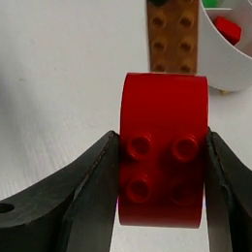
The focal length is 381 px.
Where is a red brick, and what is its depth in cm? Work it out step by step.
Location: (164, 111)
Edges: (159, 226), (165, 73)
Size in the image = sqrt((165 - 159)^2 + (226 - 73)^2) = 153 px
Actual size: about 5.7 cm
Distance = focal length * actual size / size in the image = 381 * 5.7 / 153 = 14.2 cm
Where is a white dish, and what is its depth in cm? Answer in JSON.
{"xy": [229, 66], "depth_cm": 42.8}
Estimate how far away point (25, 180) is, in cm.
33.8
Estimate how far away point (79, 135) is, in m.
0.381
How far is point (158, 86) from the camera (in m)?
0.142
